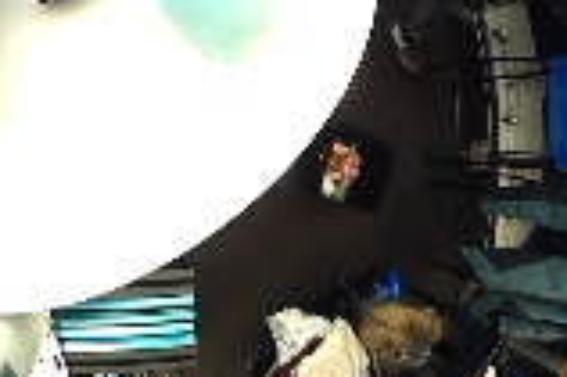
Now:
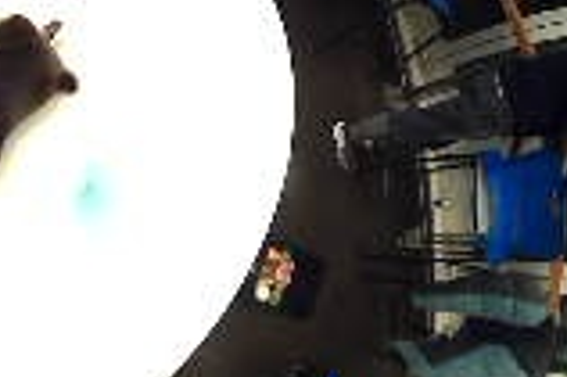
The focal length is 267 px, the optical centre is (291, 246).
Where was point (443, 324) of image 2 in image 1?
[504, 240]
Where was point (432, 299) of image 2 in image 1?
[501, 204]
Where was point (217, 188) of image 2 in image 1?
[313, 9]
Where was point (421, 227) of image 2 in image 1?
[487, 143]
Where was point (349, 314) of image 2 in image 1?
[412, 220]
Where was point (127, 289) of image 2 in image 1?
[223, 91]
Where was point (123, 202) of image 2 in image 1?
[222, 11]
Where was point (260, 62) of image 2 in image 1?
out of view
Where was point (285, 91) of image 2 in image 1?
out of view
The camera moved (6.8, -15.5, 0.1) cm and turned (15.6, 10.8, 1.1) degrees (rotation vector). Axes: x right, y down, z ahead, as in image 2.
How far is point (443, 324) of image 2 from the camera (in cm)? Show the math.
Match in image 1: (504, 240)
Lens distortion: too large to triangulate
Estimated depth ≈ 214.5 cm
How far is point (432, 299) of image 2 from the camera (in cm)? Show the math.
Match in image 1: (501, 204)
Lens distortion: too large to triangulate
Estimated depth ≈ 111.8 cm
